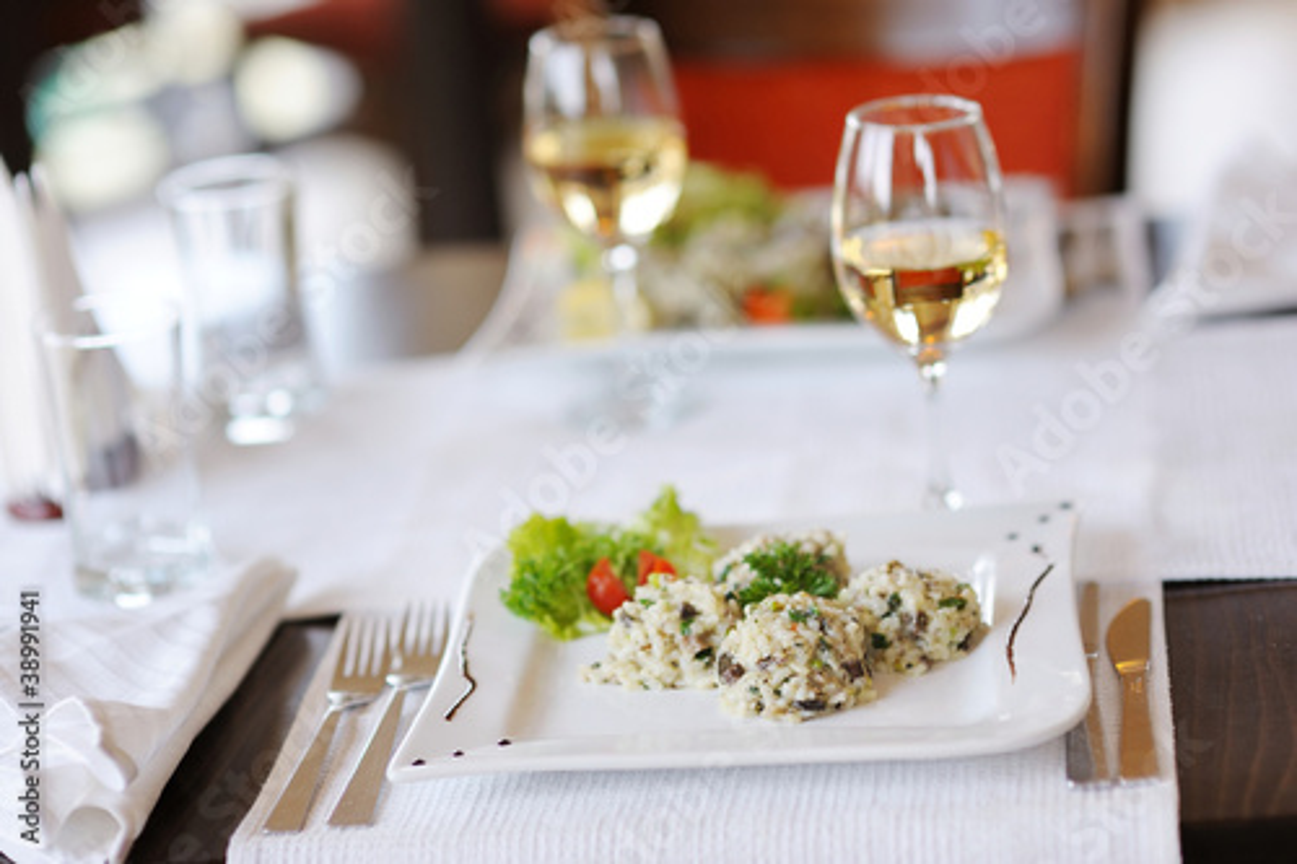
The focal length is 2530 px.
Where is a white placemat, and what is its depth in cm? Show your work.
Pixel: (750, 803)
Endpoints: (237, 834), (1171, 787)
Size in the image = √((1171 − 237)² + (834 − 787)²) = 935 px
True size ≈ 34.1 cm
Depth = focal length × true size ÷ size in the image = 2530 × 34.1 ÷ 935 = 92.3 cm
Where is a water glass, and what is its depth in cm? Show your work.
Pixel: (125, 444)
Endpoints: (105, 294), (146, 603)
Size in the image = √((146 − 105)² + (603 − 294)²) = 312 px
True size ≈ 14.6 cm
Depth = focal length × true size ÷ size in the image = 2530 × 14.6 ÷ 312 = 118.4 cm
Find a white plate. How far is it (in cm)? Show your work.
Pixel: (712, 738)
Endpoints: (405, 738), (1075, 624)
Size in the image = √((1075 − 405)² + (738 − 624)²) = 680 px
True size ≈ 25.8 cm
Depth = focal length × true size ÷ size in the image = 2530 × 25.8 ÷ 680 = 96.0 cm
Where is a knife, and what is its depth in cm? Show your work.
Pixel: (1093, 722)
Endpoints: (1088, 782), (1090, 582)
Size in the image = √((1090 − 1088)² + (782 − 582)²) = 200 px
True size ≈ 7.3 cm
Depth = focal length × true size ÷ size in the image = 2530 × 7.3 ÷ 200 = 92.3 cm
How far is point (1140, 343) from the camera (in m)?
1.38
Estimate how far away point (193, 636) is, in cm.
106.0
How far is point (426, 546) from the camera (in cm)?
122.2
